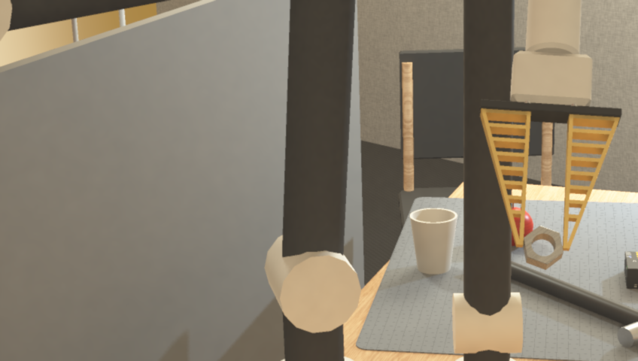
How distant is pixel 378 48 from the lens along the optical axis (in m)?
5.513

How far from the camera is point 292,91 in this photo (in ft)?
4.349

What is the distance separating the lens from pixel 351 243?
7.723 ft

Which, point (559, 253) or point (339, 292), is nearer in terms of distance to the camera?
point (559, 253)

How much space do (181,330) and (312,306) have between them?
411mm

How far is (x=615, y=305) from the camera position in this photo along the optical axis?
162.4 cm

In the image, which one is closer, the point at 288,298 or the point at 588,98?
the point at 588,98

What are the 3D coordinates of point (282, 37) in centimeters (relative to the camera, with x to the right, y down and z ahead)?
(-5.9, -22.9, 197.1)

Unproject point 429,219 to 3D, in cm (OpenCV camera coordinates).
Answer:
(16.7, 5.9, 185.5)

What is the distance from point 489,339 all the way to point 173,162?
51.8 centimetres

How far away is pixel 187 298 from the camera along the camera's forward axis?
5.674 feet

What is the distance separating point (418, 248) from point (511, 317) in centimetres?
44.3

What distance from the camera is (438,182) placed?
5043 mm

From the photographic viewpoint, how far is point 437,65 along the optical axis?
3307 millimetres

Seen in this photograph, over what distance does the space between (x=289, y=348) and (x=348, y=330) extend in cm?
24.5

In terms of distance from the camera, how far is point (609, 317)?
1.633 m

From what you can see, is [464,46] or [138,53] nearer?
[464,46]

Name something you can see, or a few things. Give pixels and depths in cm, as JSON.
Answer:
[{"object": "nut", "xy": [542, 235], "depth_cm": 88.1}]
